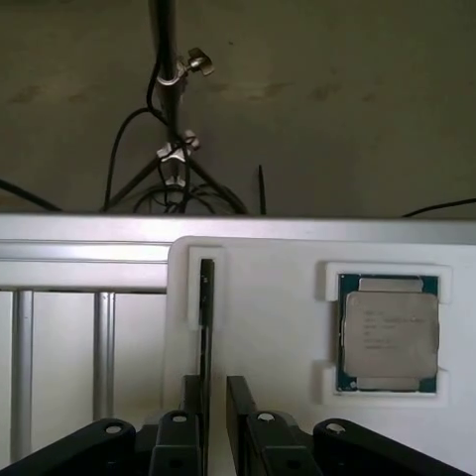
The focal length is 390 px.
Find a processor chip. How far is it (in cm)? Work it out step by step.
Pixel: (389, 312)
Opposite edges: (387, 390), (390, 277)
Span in the image = √((390 − 387)² + (390 − 277)²) = 113 px
True span ≈ 5.0 cm
Distance = focal length × true span ÷ span in the image = 390 × 5.0 ÷ 113 = 17.3 cm
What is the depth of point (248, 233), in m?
0.190
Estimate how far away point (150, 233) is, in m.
0.191
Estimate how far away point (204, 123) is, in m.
1.056
